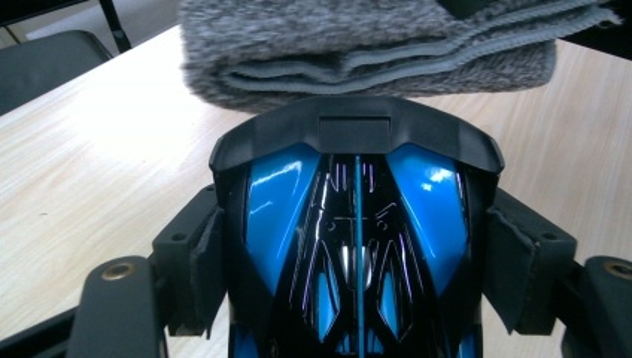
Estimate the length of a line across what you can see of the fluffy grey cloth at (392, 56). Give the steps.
True size ≈ 14.2 cm
Endpoints: (187, 56), (553, 56)
Size in pixels = 553 - 187 = 366 px
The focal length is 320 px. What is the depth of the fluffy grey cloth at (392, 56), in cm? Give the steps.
Distance = focal length × true size / size in pixels = 320 × 14.2 / 366 = 12.4 cm
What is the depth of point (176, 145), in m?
0.27
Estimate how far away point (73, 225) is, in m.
0.23
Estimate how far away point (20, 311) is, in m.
0.19
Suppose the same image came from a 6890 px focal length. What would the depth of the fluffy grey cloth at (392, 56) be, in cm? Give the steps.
Distance = focal length × true size / size in pixels = 6890 × 14.2 / 366 = 267.3 cm
